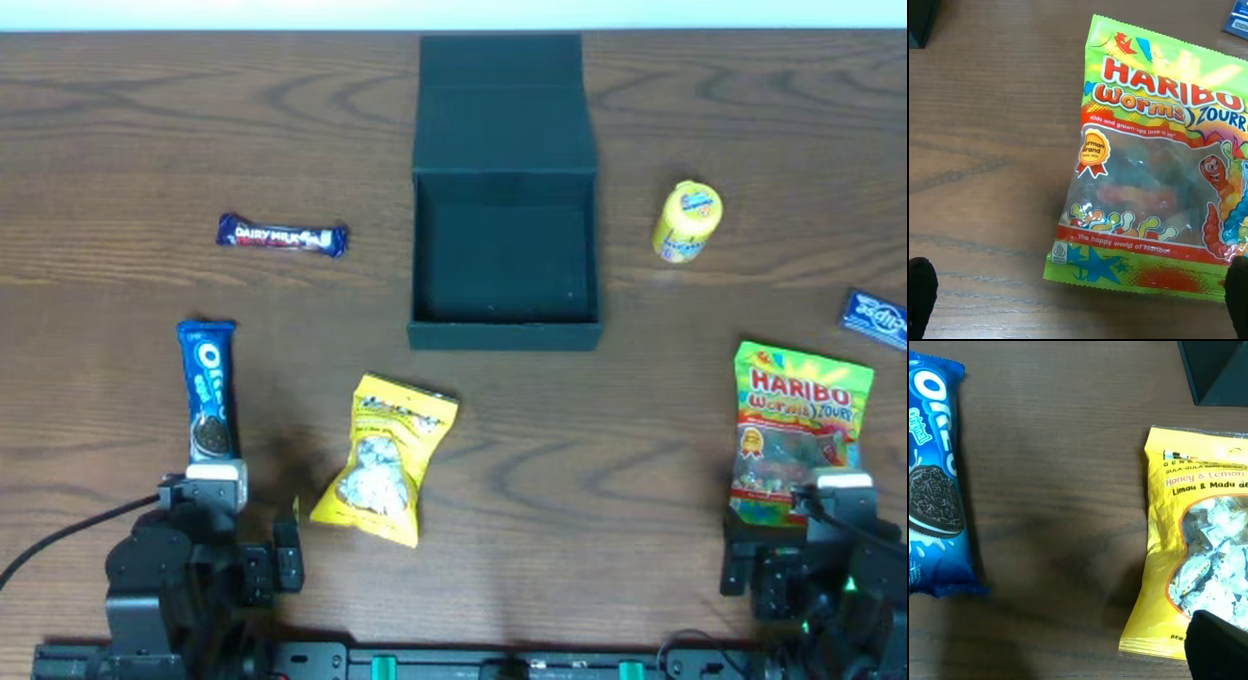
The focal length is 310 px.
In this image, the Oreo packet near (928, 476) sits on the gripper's left.
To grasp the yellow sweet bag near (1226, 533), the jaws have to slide right.
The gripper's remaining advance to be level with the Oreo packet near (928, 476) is 10cm.
